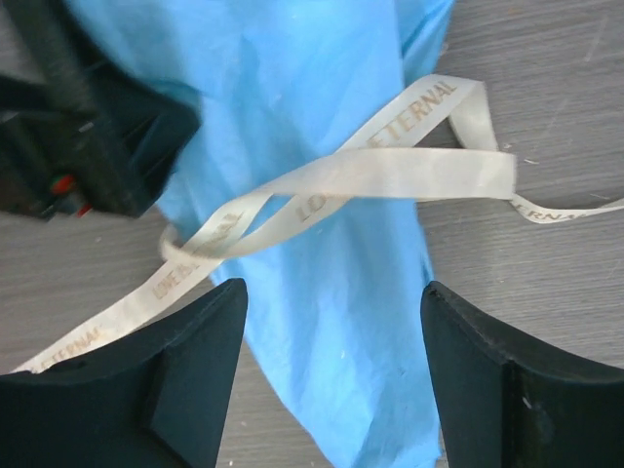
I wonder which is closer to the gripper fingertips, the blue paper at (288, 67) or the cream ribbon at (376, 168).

The cream ribbon

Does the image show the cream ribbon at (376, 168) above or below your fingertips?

Above

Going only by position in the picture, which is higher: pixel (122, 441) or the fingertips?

The fingertips

